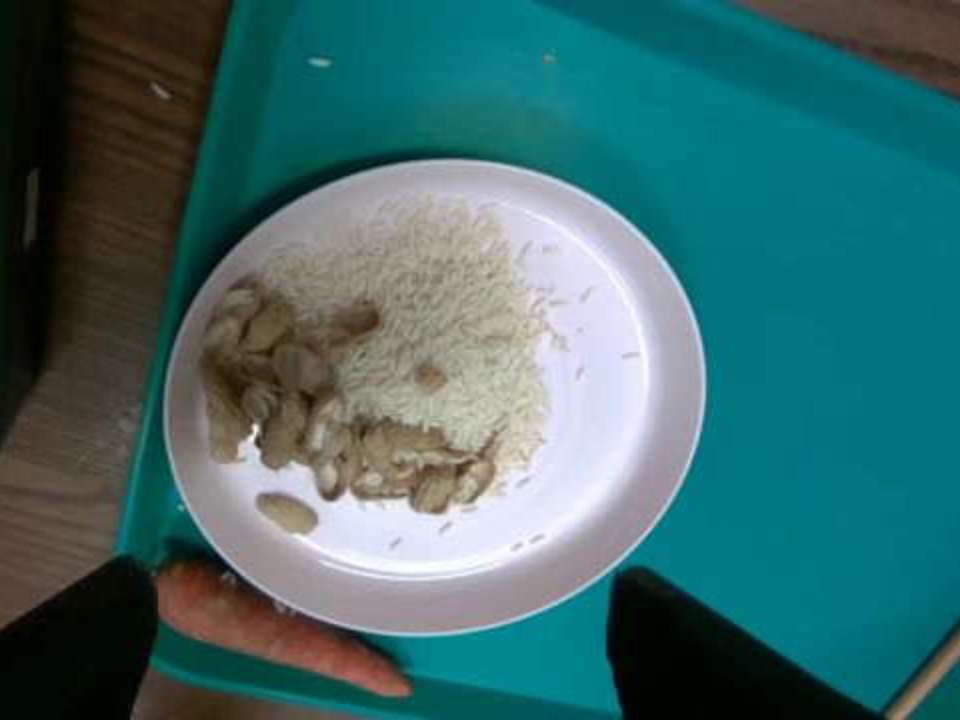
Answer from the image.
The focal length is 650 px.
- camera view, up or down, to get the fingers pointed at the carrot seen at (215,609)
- Down.
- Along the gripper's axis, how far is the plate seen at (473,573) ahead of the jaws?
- 134 millimeters.
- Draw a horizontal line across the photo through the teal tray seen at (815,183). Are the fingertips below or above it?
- Below.
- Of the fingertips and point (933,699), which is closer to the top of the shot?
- The fingertips.
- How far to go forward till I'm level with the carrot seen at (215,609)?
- 118 millimeters.
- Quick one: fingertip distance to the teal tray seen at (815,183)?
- 212 millimeters.
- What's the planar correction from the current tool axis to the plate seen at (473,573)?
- Right 38 millimeters, then down 126 millimeters.
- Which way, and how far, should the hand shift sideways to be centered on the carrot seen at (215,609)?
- Left 67 millimeters.
